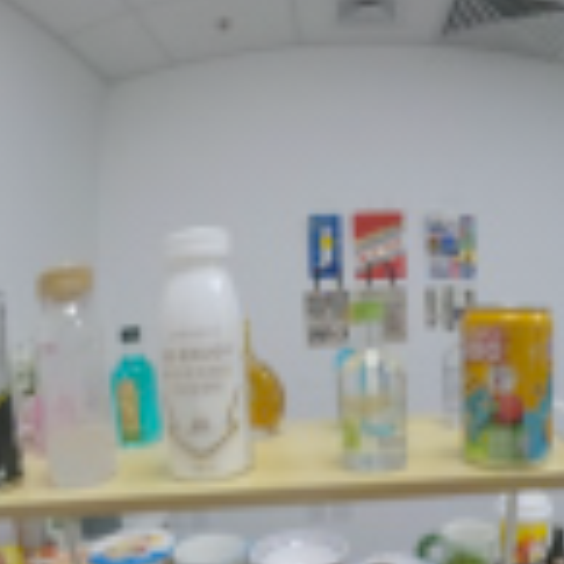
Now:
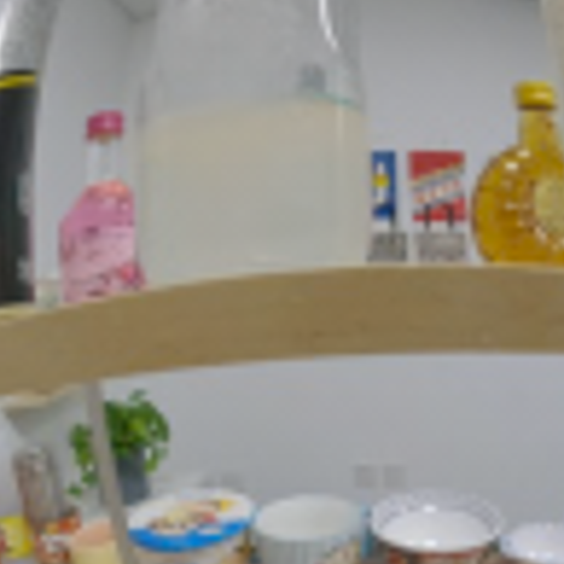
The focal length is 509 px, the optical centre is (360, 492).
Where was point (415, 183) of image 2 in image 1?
[359, 242]
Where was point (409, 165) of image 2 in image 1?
[354, 226]
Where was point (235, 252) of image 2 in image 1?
[70, 481]
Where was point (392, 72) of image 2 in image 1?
[339, 136]
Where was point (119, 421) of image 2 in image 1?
hidden
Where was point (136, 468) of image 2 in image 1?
hidden
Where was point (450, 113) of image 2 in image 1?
[391, 174]
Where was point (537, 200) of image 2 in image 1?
hidden
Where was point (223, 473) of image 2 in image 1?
hidden
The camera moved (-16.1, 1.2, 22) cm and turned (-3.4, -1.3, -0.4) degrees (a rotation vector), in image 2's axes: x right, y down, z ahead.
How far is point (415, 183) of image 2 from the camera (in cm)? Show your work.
In image 1: (359, 242)
Lens distortion: too large to triangulate
Estimated depth ≈ 160.5 cm
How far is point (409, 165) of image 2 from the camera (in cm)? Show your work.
In image 1: (354, 226)
Lens distortion: too large to triangulate
Estimated depth ≈ 157.8 cm
